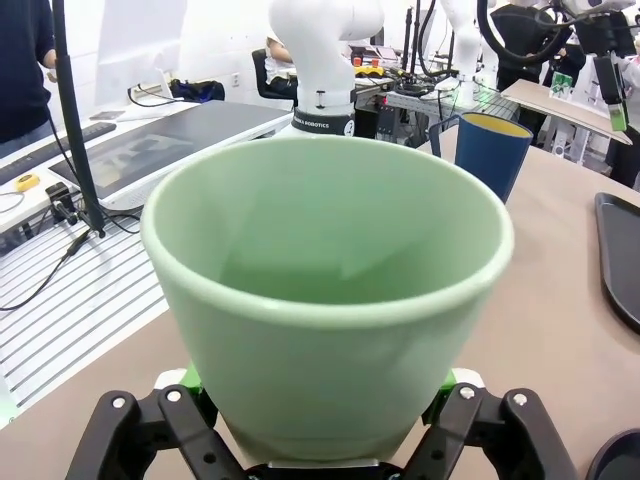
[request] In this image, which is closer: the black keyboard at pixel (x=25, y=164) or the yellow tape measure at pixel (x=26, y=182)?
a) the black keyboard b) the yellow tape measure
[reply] b) the yellow tape measure
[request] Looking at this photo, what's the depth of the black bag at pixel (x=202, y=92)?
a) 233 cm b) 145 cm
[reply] a) 233 cm
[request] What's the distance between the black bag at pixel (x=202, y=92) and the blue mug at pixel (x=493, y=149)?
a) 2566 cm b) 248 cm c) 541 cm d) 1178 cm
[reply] b) 248 cm
